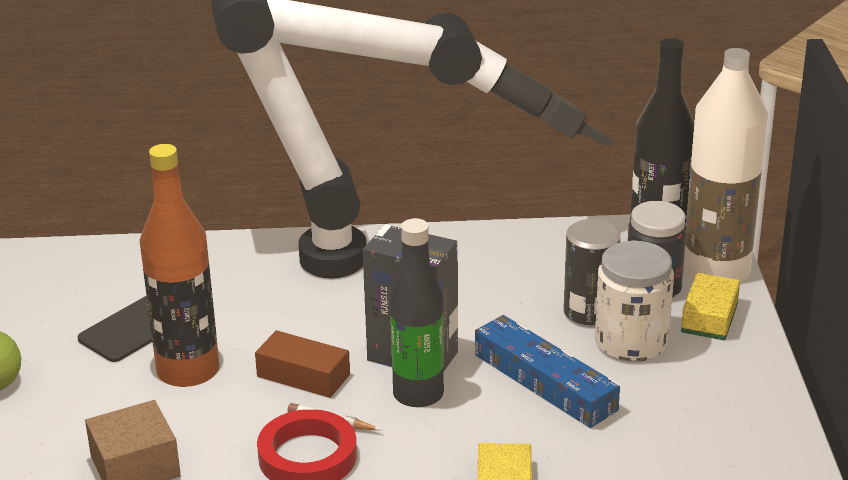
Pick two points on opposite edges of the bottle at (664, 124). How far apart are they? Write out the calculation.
Actual size ~ 21.2 cm
Edge pixels: (658, 200), (672, 38)
Size in the image = sqrt((672 - 658)**2 + (200 - 38)**2) = 163 px
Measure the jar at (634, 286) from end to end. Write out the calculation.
Actual size ~ 14.4 cm
Edge pixels: (630, 361), (637, 241)
Size in the image = sqrt((637 - 630)**2 + (361 - 241)**2) = 120 px
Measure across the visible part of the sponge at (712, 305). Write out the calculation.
Actual size ~ 6.0 cm
Edge pixels: (686, 301), (735, 310)
Size in the image = sqrt((735 - 686)**2 + (310 - 301)**2) = 50 px
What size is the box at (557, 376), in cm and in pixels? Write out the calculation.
Actual size ~ 19.8 cm
Edge pixels: (478, 328), (615, 412)
Size in the image = sqrt((615 - 478)**2 + (412 - 328)**2) = 161 px
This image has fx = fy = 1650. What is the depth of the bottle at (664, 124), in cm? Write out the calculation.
Depth = focal length * actual size / size in the image = 1650 * 21.2 / 163 = 214.6 cm
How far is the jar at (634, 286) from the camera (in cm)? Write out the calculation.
Depth = focal length * actual size / size in the image = 1650 * 14.4 / 120 = 198.0 cm
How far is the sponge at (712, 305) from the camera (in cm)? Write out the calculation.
Depth = focal length * actual size / size in the image = 1650 * 6.0 / 50 = 198.0 cm
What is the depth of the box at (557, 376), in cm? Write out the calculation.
Depth = focal length * actual size / size in the image = 1650 * 19.8 / 161 = 202.9 cm
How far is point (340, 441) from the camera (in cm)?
185.0
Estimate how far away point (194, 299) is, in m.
1.903
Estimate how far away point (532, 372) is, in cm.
192.8
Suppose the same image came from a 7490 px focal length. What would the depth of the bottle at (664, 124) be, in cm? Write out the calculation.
Depth = focal length * actual size / size in the image = 7490 * 21.2 / 163 = 974.2 cm
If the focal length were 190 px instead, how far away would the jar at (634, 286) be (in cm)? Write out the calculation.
Depth = focal length * actual size / size in the image = 190 * 14.4 / 120 = 22.8 cm
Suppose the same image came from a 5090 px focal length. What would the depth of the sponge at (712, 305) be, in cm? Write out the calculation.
Depth = focal length * actual size / size in the image = 5090 * 6.0 / 50 = 610.8 cm
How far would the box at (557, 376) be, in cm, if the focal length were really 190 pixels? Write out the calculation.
Depth = focal length * actual size / size in the image = 190 * 19.8 / 161 = 23.4 cm
